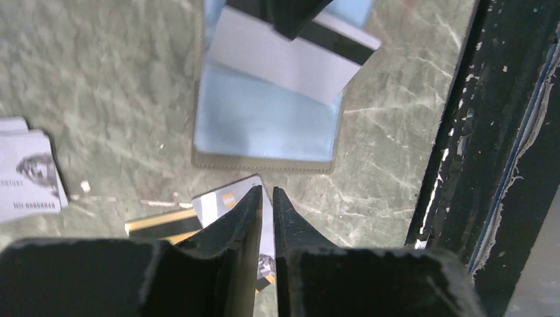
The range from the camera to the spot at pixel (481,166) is 0.235 m.
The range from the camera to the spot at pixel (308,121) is 0.202 m.
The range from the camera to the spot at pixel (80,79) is 0.179 m.
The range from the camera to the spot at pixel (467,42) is 0.205 m.
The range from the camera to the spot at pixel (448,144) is 0.227 m.
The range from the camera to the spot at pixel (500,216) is 0.248 m.
